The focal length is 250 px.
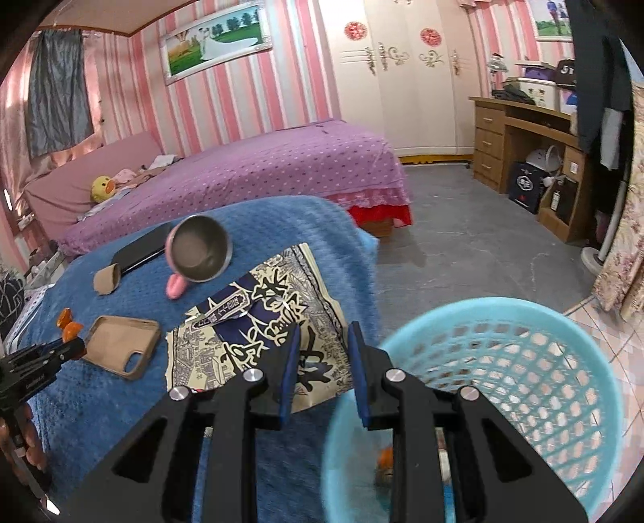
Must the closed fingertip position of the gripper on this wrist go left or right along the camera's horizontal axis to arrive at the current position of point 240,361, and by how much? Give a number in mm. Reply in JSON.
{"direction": "left", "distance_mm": 46}

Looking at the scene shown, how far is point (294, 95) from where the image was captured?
2.326 m

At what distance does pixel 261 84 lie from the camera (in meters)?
2.199

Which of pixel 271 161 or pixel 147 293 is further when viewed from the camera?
pixel 271 161

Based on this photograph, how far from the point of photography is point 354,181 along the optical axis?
942 millimetres

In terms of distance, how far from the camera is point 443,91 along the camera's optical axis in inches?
71.29

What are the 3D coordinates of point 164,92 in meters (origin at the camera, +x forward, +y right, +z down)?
(2.007, -1.943, -2.101)

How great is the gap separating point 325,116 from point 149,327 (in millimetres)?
2885

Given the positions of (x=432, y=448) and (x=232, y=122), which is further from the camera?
(x=232, y=122)

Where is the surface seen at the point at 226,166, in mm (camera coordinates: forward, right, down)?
(1018, -444, -450)

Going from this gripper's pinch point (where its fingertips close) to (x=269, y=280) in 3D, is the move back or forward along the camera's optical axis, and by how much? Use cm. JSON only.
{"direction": "forward", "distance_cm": 2.2}

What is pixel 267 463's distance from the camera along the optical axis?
4.44 inches

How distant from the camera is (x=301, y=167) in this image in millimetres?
906

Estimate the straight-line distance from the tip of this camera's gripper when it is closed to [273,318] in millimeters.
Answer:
31

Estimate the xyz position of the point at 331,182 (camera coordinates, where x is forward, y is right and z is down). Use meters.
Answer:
(0.942, 0.035, -0.322)

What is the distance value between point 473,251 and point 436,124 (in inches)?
67.87

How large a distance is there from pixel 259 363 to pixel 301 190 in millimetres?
932

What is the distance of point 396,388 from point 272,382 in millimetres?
41

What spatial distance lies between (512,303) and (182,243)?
36.4 centimetres

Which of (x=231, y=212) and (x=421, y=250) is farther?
(x=421, y=250)

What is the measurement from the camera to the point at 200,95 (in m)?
2.154

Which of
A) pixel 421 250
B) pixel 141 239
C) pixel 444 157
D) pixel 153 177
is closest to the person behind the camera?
pixel 141 239

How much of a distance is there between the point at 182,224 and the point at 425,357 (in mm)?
291

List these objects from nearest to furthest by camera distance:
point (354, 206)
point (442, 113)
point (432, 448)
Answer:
point (432, 448)
point (354, 206)
point (442, 113)

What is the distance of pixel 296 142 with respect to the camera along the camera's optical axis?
3.759 ft

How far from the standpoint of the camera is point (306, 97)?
7.699ft

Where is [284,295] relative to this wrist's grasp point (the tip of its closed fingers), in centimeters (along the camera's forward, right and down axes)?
(1.3, -2.3, -1.8)
